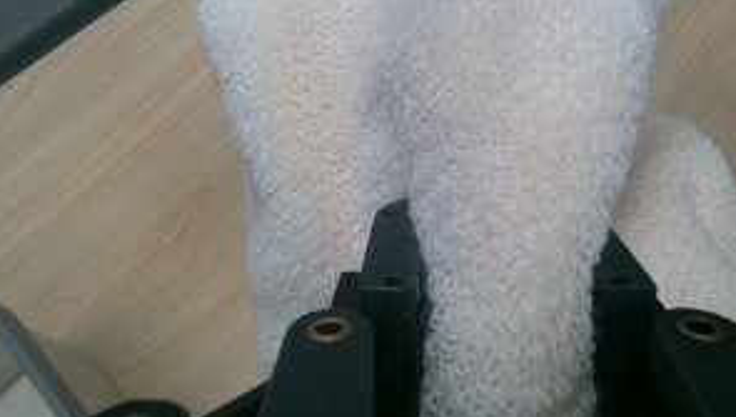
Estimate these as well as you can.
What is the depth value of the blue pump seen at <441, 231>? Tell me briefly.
I can't spot any blue pump.
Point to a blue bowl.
The camera can't see the blue bowl from here.
Check whether the distance from the camera to the towel seen at <510, 223> is below 10 centimetres.
yep
